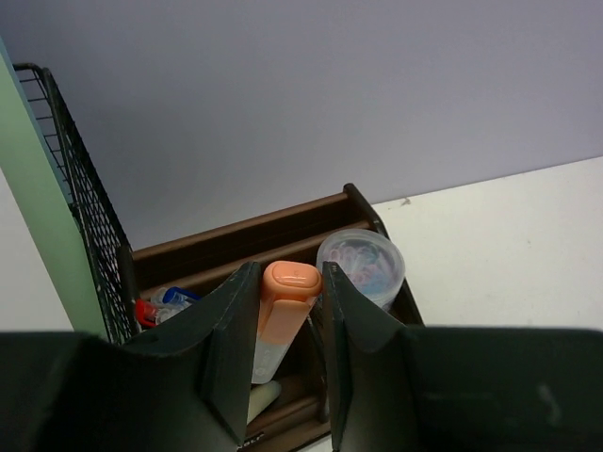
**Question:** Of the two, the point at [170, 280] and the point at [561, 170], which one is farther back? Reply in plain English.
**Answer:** When the point at [170, 280] and the point at [561, 170] are compared by camera distance, the farther is the point at [561, 170].

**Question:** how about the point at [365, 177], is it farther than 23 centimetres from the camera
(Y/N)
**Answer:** Y.

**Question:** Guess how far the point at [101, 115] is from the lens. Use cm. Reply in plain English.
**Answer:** The scene depth at the point at [101, 115] is 30.0 centimetres.

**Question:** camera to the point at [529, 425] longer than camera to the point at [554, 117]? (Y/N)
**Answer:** N.

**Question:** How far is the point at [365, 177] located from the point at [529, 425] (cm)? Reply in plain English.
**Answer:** The distance of the point at [365, 177] from the point at [529, 425] is about 43.3 centimetres.

